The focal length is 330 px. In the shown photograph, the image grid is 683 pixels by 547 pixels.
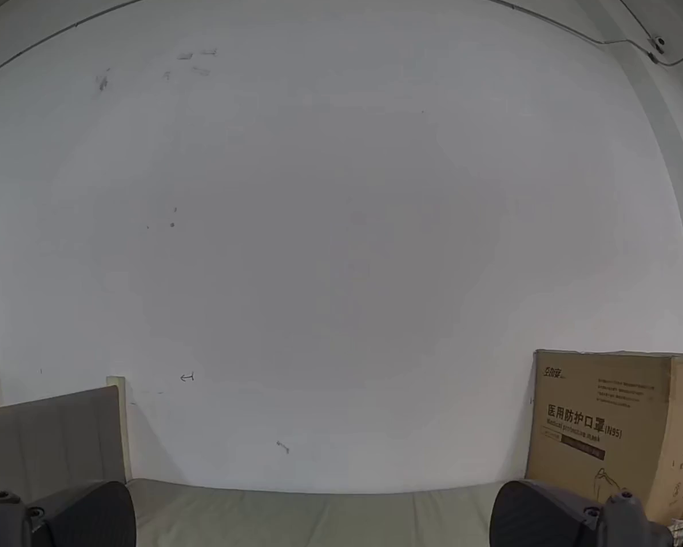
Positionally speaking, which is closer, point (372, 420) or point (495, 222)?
point (372, 420)

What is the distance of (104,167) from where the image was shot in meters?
1.108

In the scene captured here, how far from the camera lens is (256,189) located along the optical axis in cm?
111.5

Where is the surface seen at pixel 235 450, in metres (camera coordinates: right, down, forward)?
(-0.349, 0.576, 0.923)

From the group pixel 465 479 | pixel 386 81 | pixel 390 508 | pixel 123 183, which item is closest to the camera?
pixel 390 508

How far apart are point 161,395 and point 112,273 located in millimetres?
497

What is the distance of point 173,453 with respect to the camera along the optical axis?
90.0cm

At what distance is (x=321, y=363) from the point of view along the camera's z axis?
1.005 metres

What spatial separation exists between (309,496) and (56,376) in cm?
110.2

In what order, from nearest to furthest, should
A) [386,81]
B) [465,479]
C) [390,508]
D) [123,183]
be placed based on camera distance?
[390,508]
[465,479]
[123,183]
[386,81]

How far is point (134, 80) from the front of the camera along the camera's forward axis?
1217 mm

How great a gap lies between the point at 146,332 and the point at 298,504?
77.8cm

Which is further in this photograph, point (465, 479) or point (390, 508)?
point (465, 479)

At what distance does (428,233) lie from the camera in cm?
112.3

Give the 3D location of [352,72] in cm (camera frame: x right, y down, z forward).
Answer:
(6.4, -87.3, 125.6)

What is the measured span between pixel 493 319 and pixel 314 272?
65.2cm

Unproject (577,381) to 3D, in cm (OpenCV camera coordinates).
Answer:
(75.4, 29.9, 81.8)

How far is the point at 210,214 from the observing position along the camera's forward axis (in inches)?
42.77

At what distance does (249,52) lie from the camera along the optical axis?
1.264 metres

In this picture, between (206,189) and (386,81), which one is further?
(386,81)

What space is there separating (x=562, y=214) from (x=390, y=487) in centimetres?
127.7

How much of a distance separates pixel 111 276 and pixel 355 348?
0.931 m

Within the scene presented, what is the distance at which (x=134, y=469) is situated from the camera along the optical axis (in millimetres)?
866
